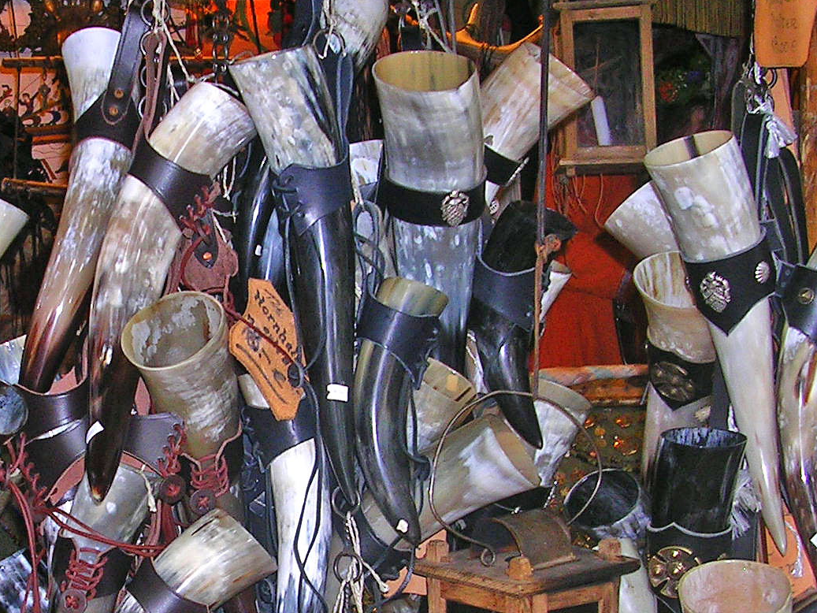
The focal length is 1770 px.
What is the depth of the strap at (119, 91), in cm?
176.0
